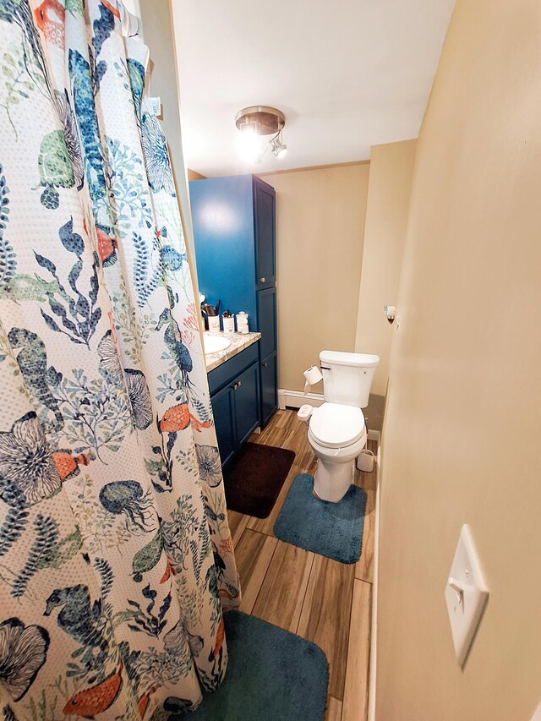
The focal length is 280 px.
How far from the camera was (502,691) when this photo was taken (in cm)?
24

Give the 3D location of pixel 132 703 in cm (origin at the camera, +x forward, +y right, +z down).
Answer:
(68, -34, 84)

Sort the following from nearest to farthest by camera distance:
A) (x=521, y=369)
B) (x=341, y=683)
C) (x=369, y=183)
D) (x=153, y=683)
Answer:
1. (x=521, y=369)
2. (x=153, y=683)
3. (x=341, y=683)
4. (x=369, y=183)

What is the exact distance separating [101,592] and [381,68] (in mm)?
1979

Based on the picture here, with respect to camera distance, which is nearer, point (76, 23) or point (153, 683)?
point (76, 23)

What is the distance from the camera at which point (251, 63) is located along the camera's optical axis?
1114mm

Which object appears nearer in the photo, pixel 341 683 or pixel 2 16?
pixel 2 16

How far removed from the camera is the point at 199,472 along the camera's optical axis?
97 centimetres

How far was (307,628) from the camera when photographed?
1.21m

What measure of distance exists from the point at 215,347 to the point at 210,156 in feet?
4.56

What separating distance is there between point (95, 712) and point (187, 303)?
0.99 m

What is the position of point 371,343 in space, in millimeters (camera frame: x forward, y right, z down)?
(2230, 806, -135)

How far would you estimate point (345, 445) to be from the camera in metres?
1.63

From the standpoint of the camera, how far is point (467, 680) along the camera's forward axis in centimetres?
31

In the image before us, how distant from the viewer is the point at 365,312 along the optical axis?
7.18ft

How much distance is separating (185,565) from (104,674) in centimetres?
31

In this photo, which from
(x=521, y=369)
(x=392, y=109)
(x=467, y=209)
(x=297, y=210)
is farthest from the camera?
(x=297, y=210)

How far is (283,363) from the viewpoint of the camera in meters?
2.89

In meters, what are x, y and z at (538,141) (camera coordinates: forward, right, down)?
(0.28, 0.26, -0.22)

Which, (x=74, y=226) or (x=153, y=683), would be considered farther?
(x=153, y=683)

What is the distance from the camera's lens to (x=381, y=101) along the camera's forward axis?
1371mm

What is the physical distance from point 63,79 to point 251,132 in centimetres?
122

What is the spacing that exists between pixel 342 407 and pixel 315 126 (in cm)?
174
